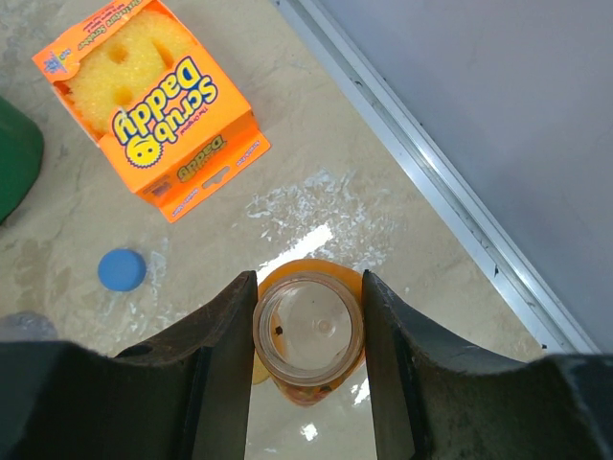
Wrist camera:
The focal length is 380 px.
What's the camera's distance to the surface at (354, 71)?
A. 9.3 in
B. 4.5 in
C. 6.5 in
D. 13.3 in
D. 13.3 in
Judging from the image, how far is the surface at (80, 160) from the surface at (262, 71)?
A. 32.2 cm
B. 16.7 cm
B. 16.7 cm
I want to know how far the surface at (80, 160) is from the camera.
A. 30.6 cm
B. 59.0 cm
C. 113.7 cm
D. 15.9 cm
A. 30.6 cm
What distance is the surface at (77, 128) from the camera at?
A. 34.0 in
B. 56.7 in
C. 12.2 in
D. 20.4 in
C. 12.2 in
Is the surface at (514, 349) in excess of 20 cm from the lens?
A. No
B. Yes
B. Yes
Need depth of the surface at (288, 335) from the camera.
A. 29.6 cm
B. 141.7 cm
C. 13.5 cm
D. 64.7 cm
C. 13.5 cm
